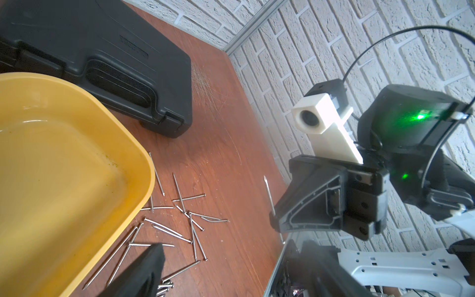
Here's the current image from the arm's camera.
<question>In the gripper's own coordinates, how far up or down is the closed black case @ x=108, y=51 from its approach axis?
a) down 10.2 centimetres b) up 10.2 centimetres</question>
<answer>b) up 10.2 centimetres</answer>
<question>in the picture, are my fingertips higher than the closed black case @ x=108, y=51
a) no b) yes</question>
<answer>a) no</answer>
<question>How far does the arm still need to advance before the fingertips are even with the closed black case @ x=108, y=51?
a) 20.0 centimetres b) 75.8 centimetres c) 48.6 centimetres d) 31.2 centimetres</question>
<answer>a) 20.0 centimetres</answer>
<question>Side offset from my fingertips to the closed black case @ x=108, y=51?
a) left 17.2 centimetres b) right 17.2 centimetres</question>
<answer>a) left 17.2 centimetres</answer>
